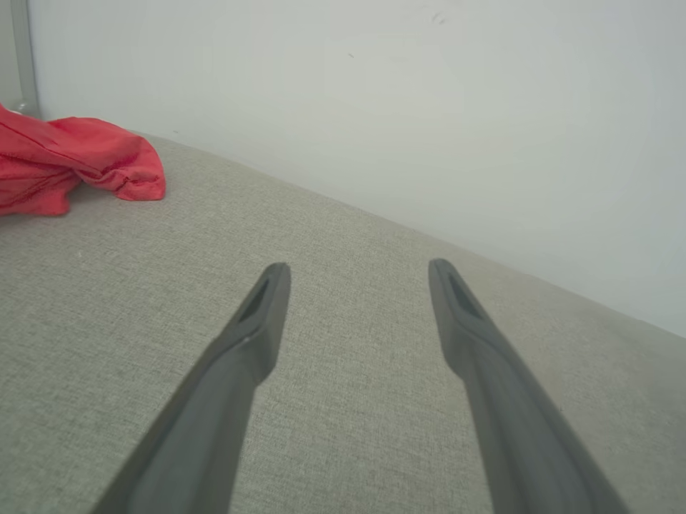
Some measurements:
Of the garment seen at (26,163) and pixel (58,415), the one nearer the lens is pixel (58,415).
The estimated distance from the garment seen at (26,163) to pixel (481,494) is 38.7 centimetres.
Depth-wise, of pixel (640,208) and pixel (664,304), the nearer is pixel (640,208).
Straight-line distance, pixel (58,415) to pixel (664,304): 95.0 centimetres.
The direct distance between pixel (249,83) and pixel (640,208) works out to 73.0 centimetres.
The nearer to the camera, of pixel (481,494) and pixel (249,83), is pixel (481,494).
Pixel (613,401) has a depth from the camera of 30.5 centimetres.
